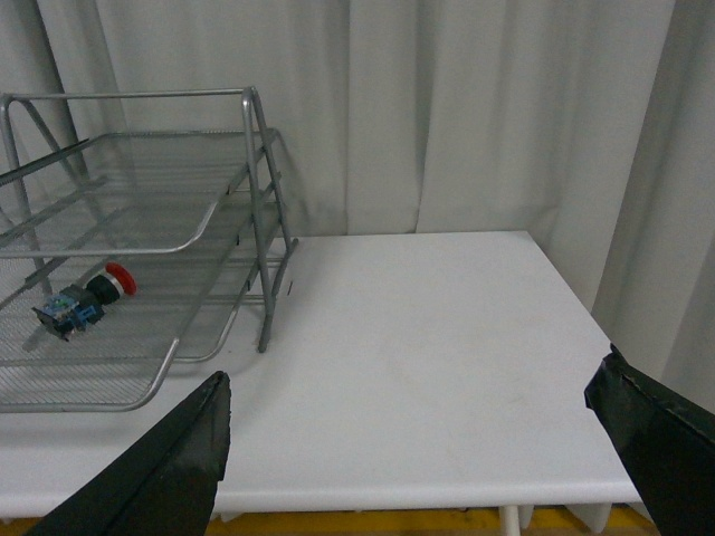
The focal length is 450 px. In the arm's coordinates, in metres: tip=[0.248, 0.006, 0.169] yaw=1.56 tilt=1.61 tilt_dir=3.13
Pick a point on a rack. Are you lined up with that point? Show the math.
Rack: at (178, 240)
Where the gripper would land if it went straight down: below the image
Error right in the image ≈ -0.172 m
Error up in the image ≈ 0.282 m
Image right, in the arm's axes = (cos(yaw), sin(yaw)) = (cos(1.56), sin(1.56)) = (0.011, 1.000)
Image up, in the arm's axes = (-sin(yaw), cos(yaw)) = (-1.000, 0.011)
Move = error right × image right + error up × image up = -0.172 × (0.011, 1.000) + 0.282 × (-1.000, 0.011) = (-0.284, -0.169) m
Goal = tip + move = (0.248, 0.006) + (-0.284, -0.169) = (-0.036, -0.163) m
Length of the move = √((-0.284)² + (-0.169)²) = 0.330 m
Lined up (within 0.02 m)? 0.330 ≥ 0.02, so no
